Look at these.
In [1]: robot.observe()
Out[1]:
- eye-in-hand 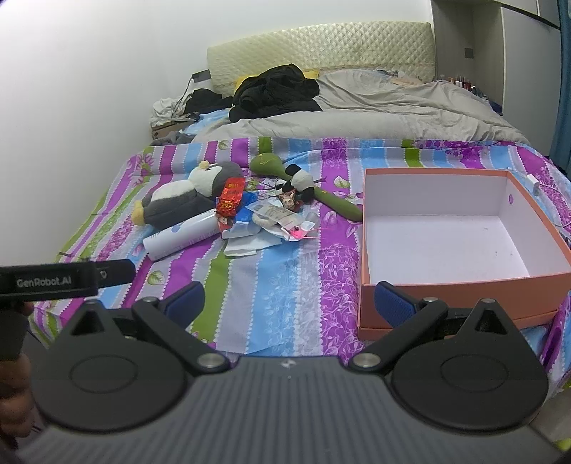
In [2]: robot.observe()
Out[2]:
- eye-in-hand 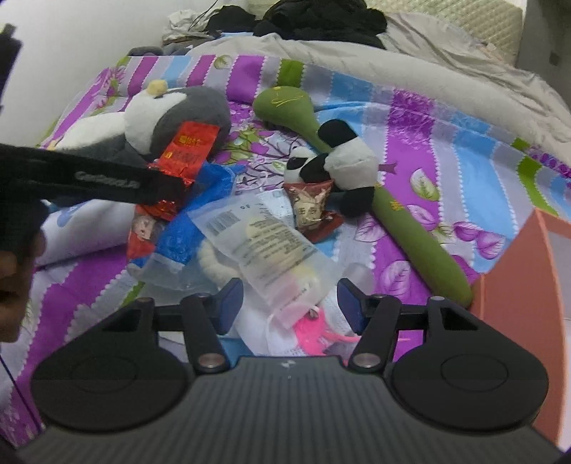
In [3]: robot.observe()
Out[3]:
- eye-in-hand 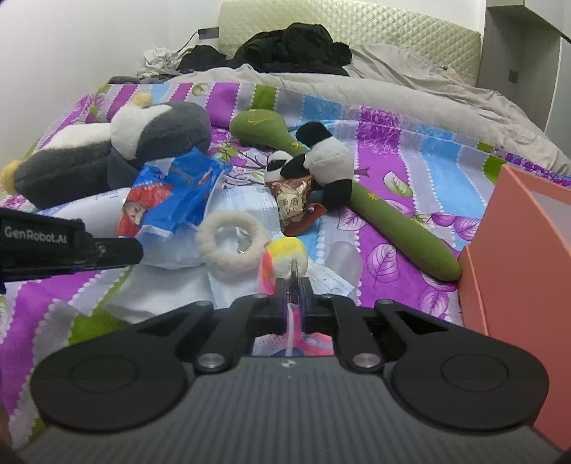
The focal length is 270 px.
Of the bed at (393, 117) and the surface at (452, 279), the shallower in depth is the surface at (452, 279).
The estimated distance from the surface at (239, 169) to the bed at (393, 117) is 31.2 cm.
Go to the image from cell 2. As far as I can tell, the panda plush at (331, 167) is 26.1 cm from the camera.
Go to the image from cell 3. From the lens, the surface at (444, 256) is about 21.8 cm away.
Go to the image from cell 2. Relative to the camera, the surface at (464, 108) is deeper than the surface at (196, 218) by 17.2 cm.
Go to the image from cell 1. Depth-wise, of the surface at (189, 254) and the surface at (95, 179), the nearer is the surface at (189, 254).
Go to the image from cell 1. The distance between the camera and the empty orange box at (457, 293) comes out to 25.2 cm.
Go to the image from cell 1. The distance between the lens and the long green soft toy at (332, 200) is 61.7 cm.
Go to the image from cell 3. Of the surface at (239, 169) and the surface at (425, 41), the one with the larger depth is the surface at (425, 41).
